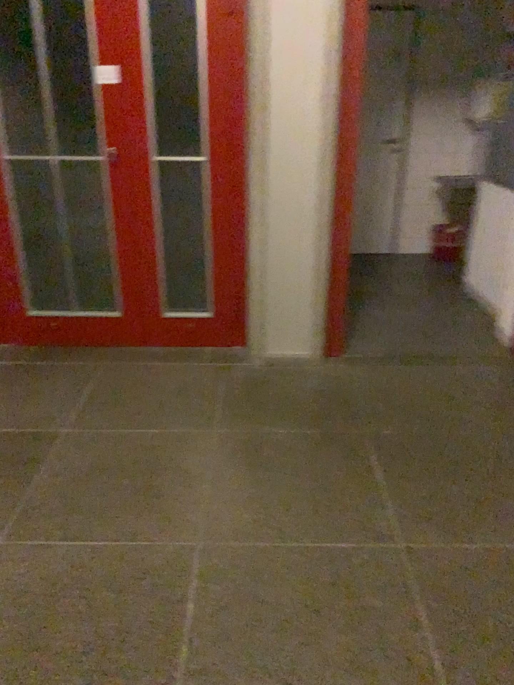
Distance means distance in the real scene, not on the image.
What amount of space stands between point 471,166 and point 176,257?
2481 millimetres

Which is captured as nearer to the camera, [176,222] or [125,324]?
[176,222]

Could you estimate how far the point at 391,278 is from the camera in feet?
15.2

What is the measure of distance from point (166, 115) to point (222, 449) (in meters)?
1.74

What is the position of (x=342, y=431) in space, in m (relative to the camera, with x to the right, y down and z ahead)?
(0.39, 0.43, 2.53)

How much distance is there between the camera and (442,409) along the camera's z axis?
269 cm

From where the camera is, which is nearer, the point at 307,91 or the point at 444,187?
the point at 307,91

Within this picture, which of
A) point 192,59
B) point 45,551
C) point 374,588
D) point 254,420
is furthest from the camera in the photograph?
point 192,59

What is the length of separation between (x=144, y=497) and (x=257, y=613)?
25.6 inches

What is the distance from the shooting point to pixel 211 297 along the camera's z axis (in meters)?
3.29

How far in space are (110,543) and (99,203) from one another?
188cm

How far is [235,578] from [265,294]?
1.59m

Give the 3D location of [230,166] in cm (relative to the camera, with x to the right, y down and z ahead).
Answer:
(-13, -88, 296)

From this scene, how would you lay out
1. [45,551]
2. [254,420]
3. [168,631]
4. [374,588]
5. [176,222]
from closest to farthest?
[168,631], [374,588], [45,551], [254,420], [176,222]

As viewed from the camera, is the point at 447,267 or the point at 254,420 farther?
the point at 447,267

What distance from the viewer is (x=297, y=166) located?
2764 millimetres

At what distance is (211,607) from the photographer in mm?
1652

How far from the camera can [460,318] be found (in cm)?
374

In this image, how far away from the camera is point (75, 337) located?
11.0 feet

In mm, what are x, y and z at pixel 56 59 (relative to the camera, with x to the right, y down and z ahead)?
(-989, -1369, 2812)

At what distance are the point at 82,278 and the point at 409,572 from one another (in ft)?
7.72

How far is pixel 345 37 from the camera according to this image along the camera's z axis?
2.62 meters

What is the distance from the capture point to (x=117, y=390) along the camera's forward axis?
2846mm
